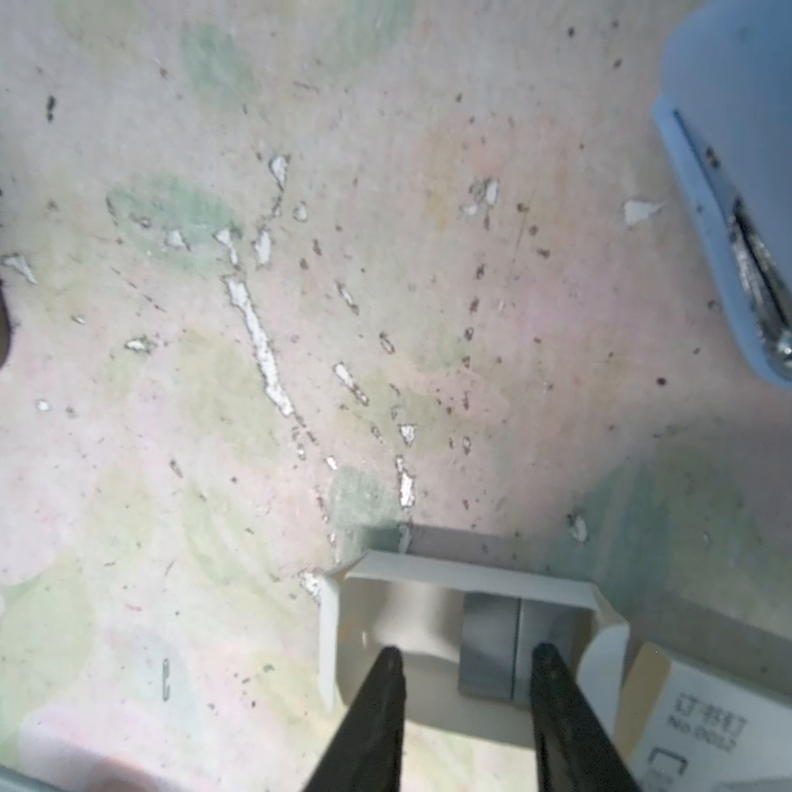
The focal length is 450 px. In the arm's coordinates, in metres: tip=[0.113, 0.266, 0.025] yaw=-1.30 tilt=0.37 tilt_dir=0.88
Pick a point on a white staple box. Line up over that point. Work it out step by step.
White staple box: pixel (737, 736)
Where the gripper would land: (461, 656)
Offset right in the picture ≈ 0.054 m
Offset up in the picture ≈ -0.006 m
Picture right, in the arm's axes = (cos(yaw), sin(yaw)) = (cos(-1.30), sin(-1.30)) = (0.267, -0.964)
Picture up, in the arm's axes = (-sin(yaw), cos(yaw)) = (0.964, 0.267)
Move = offset right × picture right + offset up × picture up = 0.054 × (0.267, -0.964) + (-0.006) × (0.964, 0.267) = (0.009, -0.054) m
Goal = tip + move = (0.113, 0.266) + (0.009, -0.054) = (0.122, 0.212) m
Length of the move = √(0.009² + (-0.054)²) = 0.055 m
Lined up already (within 0.02 m)? 0.055 ≥ 0.02, so no
